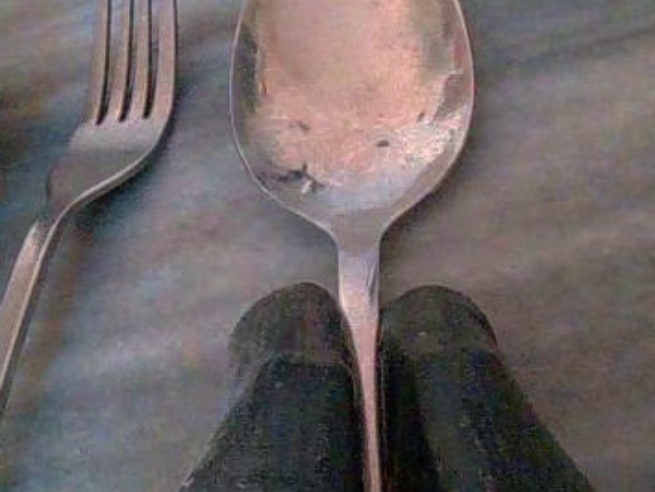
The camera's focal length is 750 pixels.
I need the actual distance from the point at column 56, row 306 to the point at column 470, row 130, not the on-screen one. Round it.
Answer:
7 centimeters
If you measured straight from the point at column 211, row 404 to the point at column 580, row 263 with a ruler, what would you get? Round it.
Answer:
5 centimeters
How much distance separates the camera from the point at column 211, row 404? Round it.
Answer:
10 centimeters
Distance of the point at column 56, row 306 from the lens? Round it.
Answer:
12 centimeters
